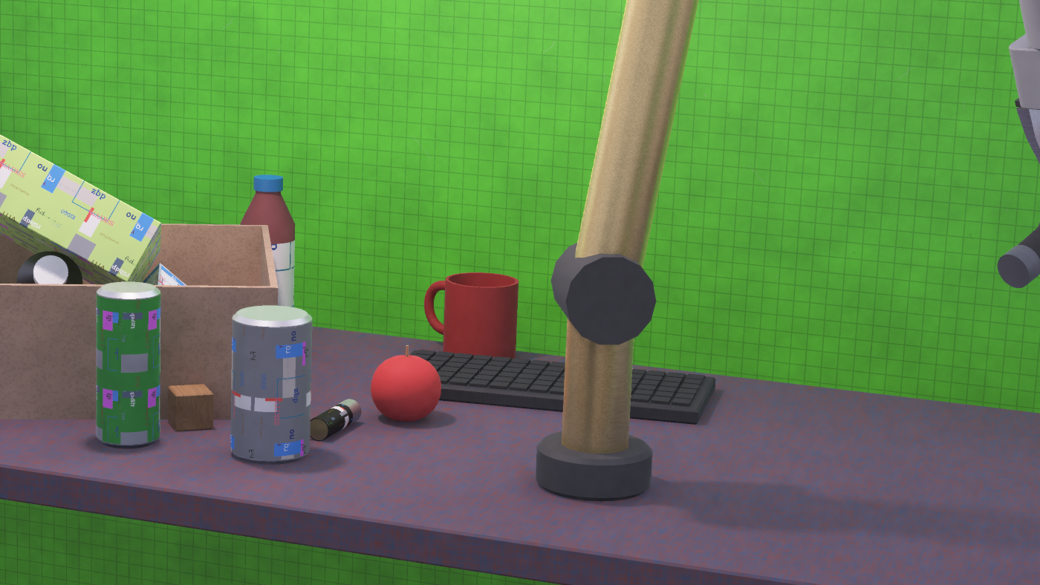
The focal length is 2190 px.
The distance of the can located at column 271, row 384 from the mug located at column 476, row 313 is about 40 cm.
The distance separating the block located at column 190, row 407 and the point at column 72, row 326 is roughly 13 cm.
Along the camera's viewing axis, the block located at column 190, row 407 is 190 cm out.
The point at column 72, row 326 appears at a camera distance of 191 cm.
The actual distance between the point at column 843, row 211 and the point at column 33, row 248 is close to 84 cm.
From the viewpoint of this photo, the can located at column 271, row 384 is 180 cm away.
